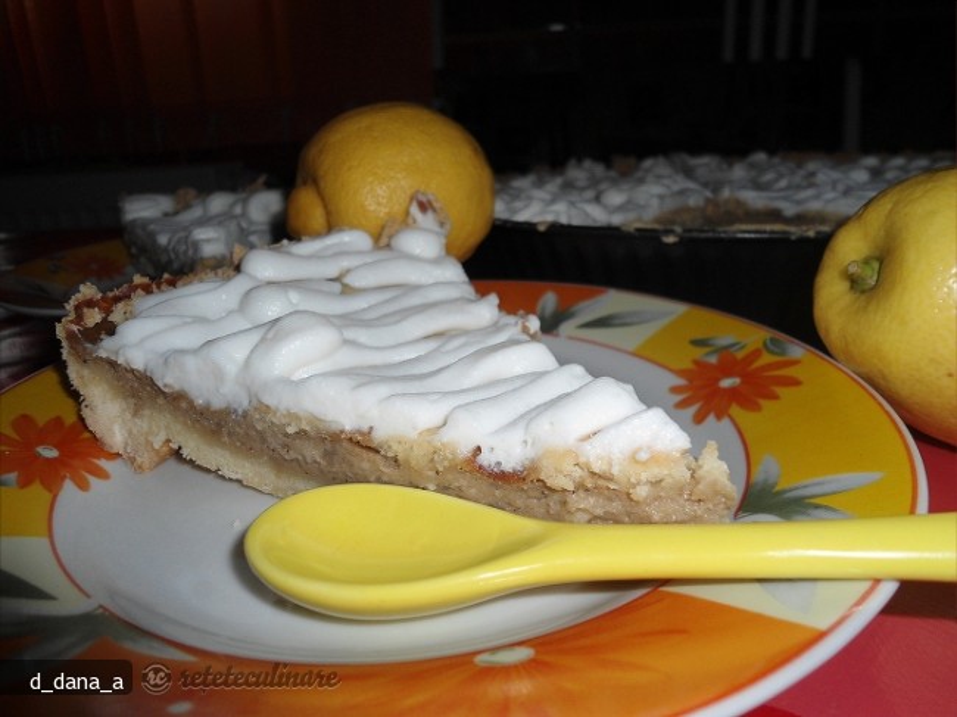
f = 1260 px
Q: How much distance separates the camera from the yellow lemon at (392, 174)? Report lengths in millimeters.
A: ~440 millimeters.
